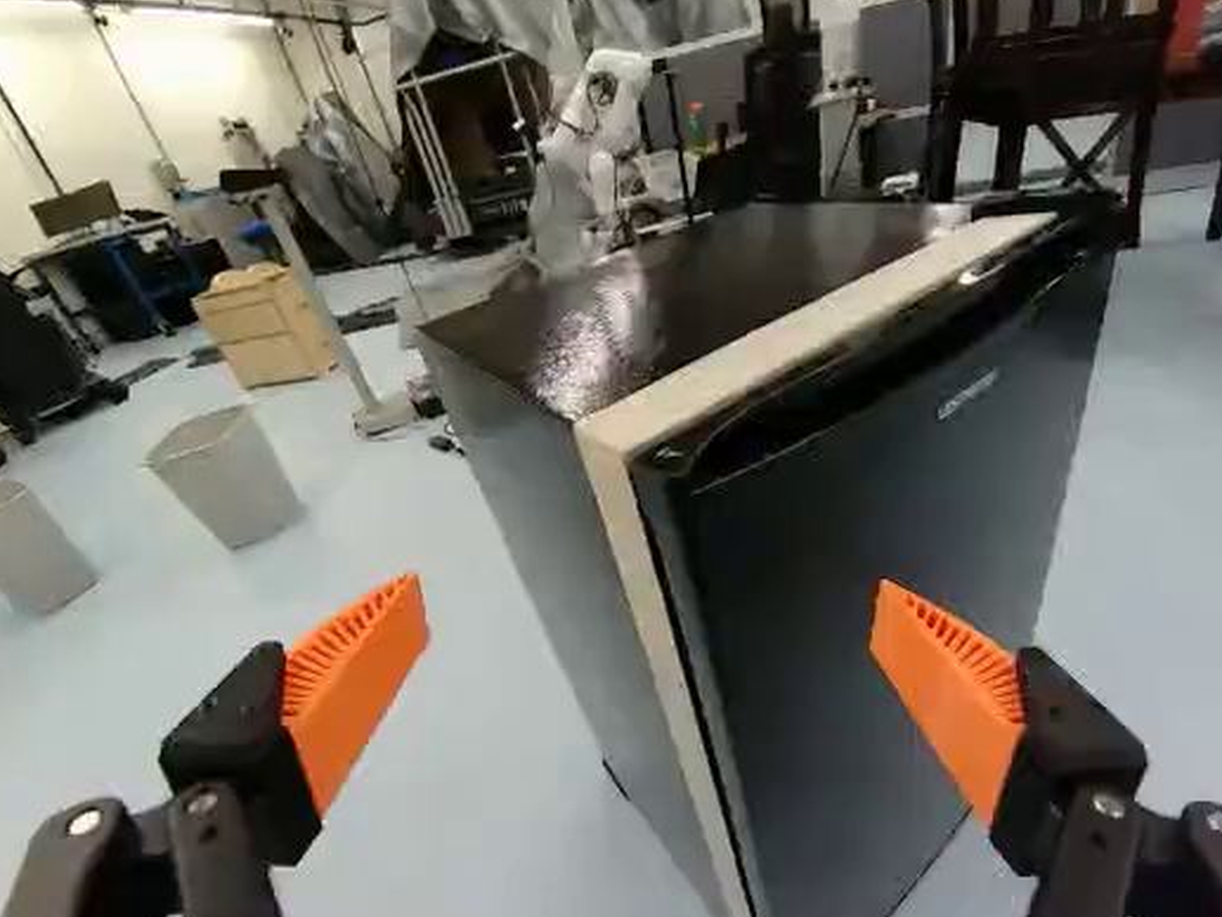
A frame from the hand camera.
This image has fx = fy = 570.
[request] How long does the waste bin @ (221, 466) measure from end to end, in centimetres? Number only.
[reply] 42
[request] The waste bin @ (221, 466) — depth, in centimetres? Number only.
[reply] 166
